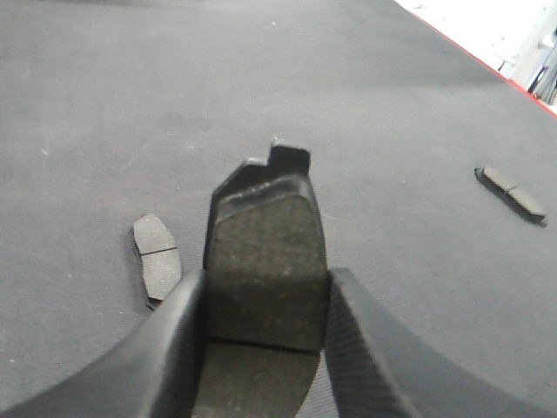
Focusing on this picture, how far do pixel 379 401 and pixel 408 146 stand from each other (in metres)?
0.609

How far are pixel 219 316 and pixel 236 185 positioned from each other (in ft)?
0.122

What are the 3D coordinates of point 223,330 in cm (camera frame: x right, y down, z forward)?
(-1.2, 3.8, 11.5)

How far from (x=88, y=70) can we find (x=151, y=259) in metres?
0.362

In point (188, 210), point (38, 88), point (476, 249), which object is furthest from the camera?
point (38, 88)

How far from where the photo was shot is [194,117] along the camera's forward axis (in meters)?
0.578

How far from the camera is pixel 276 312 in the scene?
11.6 centimetres

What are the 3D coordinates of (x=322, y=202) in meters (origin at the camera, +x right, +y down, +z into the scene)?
(0.065, 0.015, 0.505)

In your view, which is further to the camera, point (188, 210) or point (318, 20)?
point (318, 20)

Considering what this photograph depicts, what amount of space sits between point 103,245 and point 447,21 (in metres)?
1.077

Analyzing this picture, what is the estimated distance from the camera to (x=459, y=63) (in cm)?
95.7

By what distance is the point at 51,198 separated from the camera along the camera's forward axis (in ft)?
1.386

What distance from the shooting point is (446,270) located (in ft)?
1.527

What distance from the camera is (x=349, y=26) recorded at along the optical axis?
3.249 feet

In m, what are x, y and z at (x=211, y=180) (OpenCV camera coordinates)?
(-0.064, -0.011, 0.491)

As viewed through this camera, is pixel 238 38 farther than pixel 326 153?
Yes

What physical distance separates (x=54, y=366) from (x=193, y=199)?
0.204 metres

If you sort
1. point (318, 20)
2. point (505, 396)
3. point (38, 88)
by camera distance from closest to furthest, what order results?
point (505, 396), point (38, 88), point (318, 20)

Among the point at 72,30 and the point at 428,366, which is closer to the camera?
the point at 428,366

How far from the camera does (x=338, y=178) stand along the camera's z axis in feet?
1.785

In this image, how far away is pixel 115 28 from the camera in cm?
73.0

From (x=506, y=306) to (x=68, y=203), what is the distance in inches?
17.91

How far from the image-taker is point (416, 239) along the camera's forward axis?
0.492 metres
